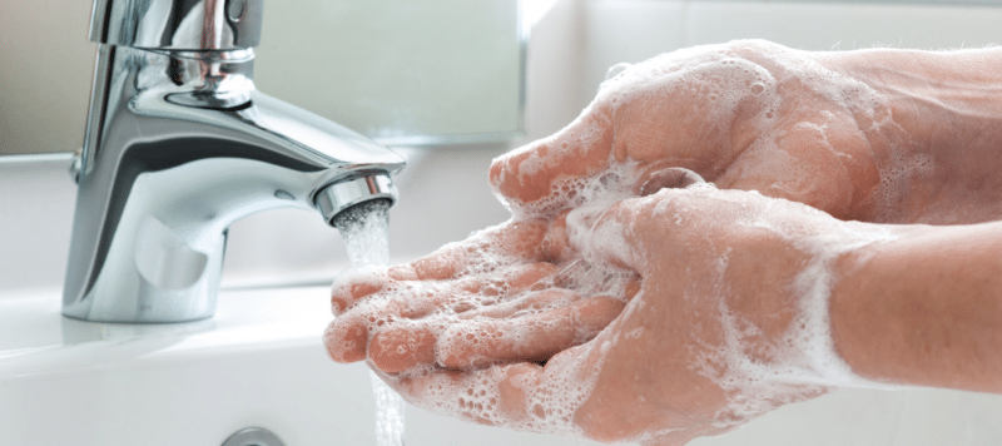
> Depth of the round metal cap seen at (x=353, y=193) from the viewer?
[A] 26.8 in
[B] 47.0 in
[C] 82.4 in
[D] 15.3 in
D
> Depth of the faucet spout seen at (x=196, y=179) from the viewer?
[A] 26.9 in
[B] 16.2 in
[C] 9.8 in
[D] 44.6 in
B
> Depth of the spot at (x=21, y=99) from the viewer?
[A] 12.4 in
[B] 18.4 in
B
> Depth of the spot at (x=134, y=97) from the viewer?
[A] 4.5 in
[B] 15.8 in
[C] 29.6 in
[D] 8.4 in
B
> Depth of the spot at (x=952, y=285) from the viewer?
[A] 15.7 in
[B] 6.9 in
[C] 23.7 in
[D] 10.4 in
D
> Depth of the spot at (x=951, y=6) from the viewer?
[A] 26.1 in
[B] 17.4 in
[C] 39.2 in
B
